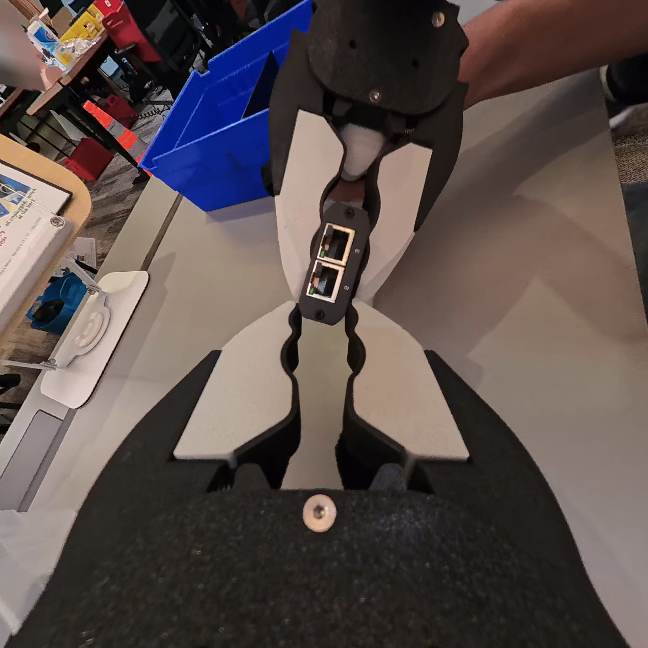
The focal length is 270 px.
1. need distance the white plate located at [87, 337] to the blue bin located at [217, 155]
Round it. Tell me briefly.
Straight line: 35 centimetres.
2. Estimate how far the switch located at [331, 269] lies from point [101, 247] in the physical scene. Round it. Tell me briefly.
Around 315 centimetres.
3. How far is the switch located at [331, 269] from me, looking through this camera? Round it. Answer in a sentence.
Its depth is about 12 centimetres.
4. Given the blue bin located at [217, 155] and the white plate located at [87, 337], return the one farther from the camera. Tell me briefly.
Probably the white plate.
5. Find which of point [253, 23] and point [101, 247] lies farther from the camera. Answer in a sentence.
Point [253, 23] is the farther one.
